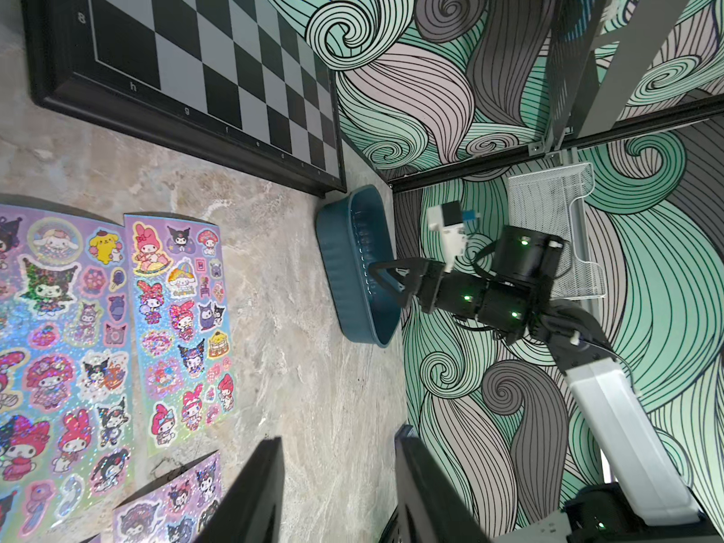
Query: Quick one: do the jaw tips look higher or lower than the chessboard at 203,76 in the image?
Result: lower
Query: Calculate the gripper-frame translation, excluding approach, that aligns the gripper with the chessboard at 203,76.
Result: left 0.12 m / up 0.11 m
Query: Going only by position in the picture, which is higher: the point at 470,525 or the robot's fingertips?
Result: the robot's fingertips
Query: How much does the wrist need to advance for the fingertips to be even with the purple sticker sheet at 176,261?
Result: approx. 0.17 m
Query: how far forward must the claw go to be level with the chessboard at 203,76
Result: approx. 0.24 m
